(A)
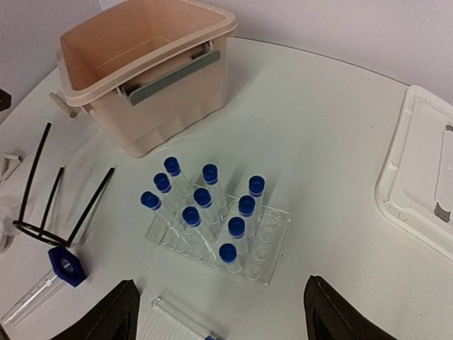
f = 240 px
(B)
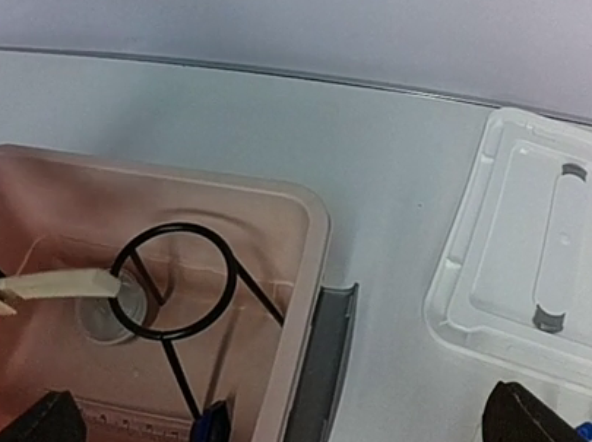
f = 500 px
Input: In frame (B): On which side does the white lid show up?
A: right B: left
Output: A
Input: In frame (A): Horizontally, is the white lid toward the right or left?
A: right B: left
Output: A
